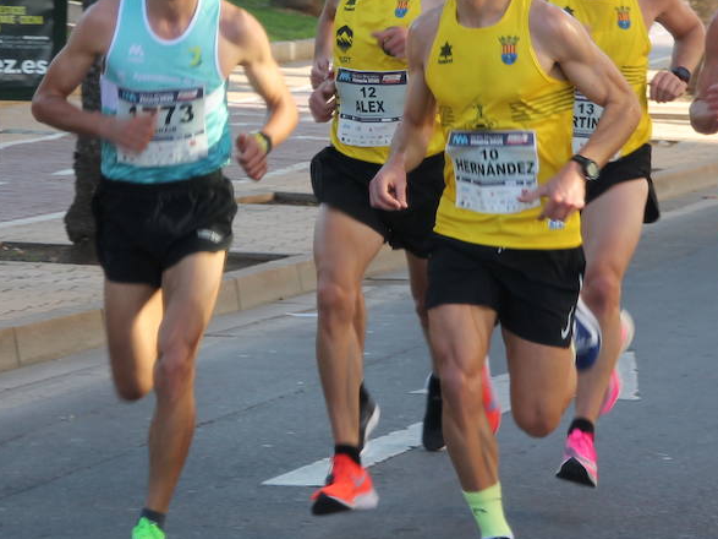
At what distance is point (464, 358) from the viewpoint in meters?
12.2

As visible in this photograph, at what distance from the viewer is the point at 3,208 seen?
30.3 metres

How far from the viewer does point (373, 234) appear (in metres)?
14.7

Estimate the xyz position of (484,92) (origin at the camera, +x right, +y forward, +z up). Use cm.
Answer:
(36, 1259, 50)

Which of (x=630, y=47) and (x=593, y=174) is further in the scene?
(x=630, y=47)

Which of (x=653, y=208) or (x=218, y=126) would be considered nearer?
(x=218, y=126)

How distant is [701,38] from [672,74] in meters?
0.75

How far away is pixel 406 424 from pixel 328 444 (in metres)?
0.72

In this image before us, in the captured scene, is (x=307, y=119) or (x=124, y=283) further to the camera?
(x=307, y=119)

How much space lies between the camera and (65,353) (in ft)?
67.4

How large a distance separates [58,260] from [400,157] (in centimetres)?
1229

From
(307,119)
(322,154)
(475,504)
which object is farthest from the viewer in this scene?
(307,119)

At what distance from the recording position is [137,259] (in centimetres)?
1307

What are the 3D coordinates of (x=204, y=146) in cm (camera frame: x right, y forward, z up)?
(-46, 1322, 36)

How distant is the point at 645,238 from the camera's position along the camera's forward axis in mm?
29936

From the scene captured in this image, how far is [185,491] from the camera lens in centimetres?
1478

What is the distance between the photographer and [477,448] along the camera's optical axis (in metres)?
12.1

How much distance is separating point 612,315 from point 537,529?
1965mm

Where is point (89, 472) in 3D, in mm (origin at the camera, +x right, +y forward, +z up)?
(-926, 15388, -696)

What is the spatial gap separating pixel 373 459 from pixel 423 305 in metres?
1.05

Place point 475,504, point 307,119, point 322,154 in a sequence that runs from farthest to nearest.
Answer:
point 307,119 → point 322,154 → point 475,504

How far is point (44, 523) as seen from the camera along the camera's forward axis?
13.8 metres

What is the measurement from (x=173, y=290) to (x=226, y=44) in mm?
947
